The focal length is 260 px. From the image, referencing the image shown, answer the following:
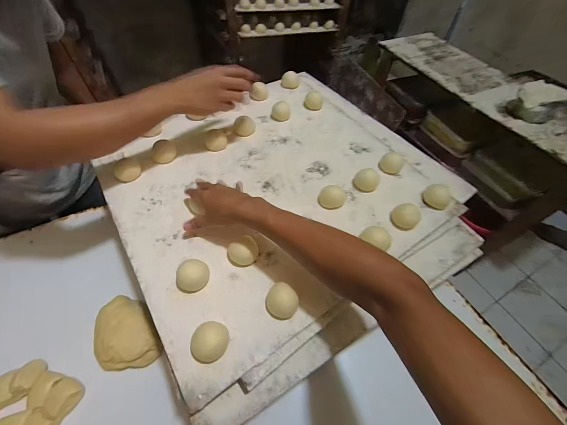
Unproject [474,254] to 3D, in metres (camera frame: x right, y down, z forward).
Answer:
(0.373, 0.082, 0.509)

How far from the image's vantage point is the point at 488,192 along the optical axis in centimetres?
112.3

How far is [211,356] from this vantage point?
34.2 cm

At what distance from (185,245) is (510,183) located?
1198 millimetres

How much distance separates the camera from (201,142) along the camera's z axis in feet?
1.891

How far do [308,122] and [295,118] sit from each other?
1.30 inches

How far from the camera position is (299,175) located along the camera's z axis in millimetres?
547

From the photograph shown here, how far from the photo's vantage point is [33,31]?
0.515 m

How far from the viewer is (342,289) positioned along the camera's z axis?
0.981 feet

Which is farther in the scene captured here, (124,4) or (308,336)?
(124,4)

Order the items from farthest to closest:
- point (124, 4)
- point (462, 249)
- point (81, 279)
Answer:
point (124, 4) → point (81, 279) → point (462, 249)

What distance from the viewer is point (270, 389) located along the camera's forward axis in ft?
1.191

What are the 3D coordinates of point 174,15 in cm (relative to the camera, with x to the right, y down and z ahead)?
(-54.4, -98.7, 130.4)

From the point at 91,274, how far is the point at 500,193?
148.4 cm

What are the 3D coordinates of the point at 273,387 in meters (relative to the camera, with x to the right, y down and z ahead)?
(-0.013, 0.245, 0.364)

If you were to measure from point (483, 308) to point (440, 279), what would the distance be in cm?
137.4

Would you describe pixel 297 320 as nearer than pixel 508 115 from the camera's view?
Yes

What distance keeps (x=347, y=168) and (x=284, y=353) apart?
38.2cm

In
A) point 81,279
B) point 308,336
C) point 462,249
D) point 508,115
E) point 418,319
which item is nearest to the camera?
point 418,319

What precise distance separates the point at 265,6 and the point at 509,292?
1899mm

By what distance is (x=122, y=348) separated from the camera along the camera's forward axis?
0.477 metres

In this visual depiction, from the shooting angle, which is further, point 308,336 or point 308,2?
point 308,2

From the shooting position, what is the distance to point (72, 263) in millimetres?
680
